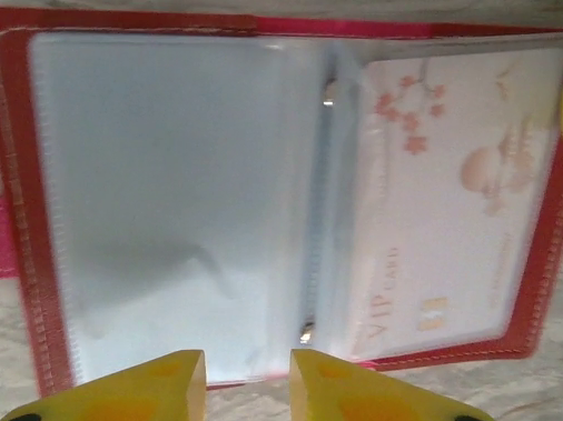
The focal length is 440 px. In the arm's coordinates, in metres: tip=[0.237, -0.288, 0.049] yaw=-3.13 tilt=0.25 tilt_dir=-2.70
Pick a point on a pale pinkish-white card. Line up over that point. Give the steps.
Pale pinkish-white card: at (447, 198)
Spot straight below the gripper: (224, 306)
Error right in the image ≈ 0.062 m
Error up in the image ≈ 0.026 m
Image right, in the arm's axes = (cos(yaw), sin(yaw)) = (cos(-3.13), sin(-3.13)) = (-1.000, -0.012)
Image up, in the arm's axes = (-sin(yaw), cos(yaw)) = (0.012, -1.000)
Move = error right * image right + error up * image up = 0.062 * (-1.000, -0.012) + 0.026 * (0.012, -1.000) = (-0.062, -0.027) m
Goal = tip + move = (0.237, -0.288) + (-0.062, -0.027) = (0.175, -0.315) m
Length of the move = sqrt((-0.062)^2 + (-0.027)^2) = 0.068 m
Lined up to begin with (within 0.02 m)? 0.068 >= 0.02, so no
